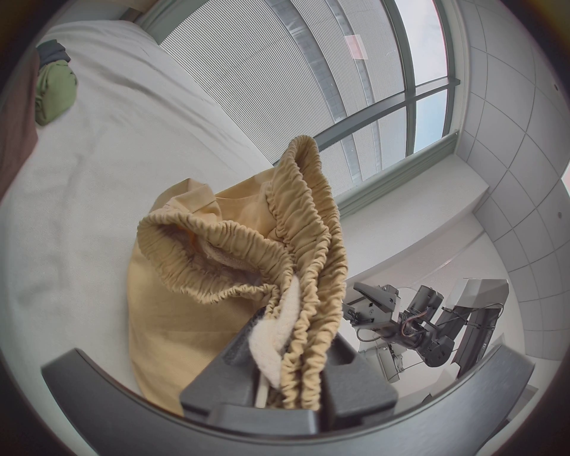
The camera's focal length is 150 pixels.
1. closest to cam between the point at (368, 176) and the point at (259, 132)?
The point at (259, 132)
2. What's the spatial distance between the point at (166, 116) and the point at (389, 184)?
Around 7 feet
3. Depth to the point at (389, 184), please.
Around 6 feet
